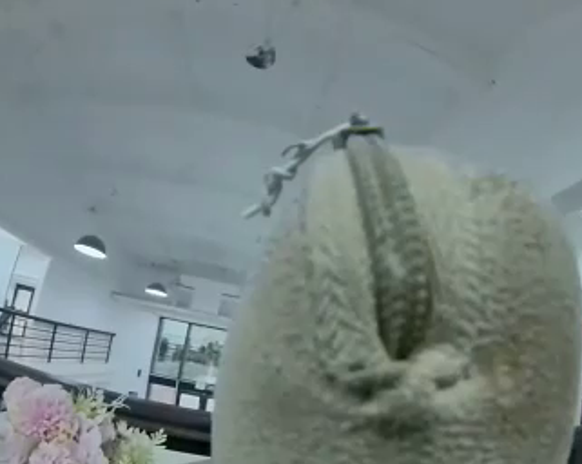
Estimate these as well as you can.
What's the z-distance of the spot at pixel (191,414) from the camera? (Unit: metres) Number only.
0.40
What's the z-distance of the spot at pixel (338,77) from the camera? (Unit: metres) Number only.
2.47
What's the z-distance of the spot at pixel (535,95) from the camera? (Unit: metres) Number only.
1.39
